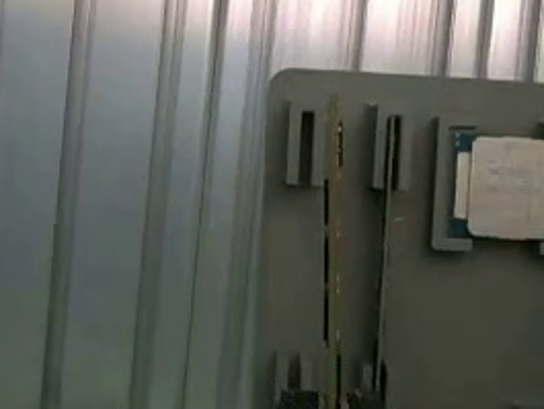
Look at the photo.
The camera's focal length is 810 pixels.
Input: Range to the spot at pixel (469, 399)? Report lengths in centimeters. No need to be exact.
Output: 36 centimeters
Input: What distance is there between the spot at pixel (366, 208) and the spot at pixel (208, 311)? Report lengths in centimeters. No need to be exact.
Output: 8 centimeters
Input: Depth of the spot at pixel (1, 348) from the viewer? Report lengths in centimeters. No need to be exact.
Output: 36 centimeters
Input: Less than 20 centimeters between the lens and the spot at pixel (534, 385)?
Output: No
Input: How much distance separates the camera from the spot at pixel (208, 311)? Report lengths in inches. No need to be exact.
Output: 14 inches
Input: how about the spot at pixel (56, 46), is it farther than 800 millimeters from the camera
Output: No
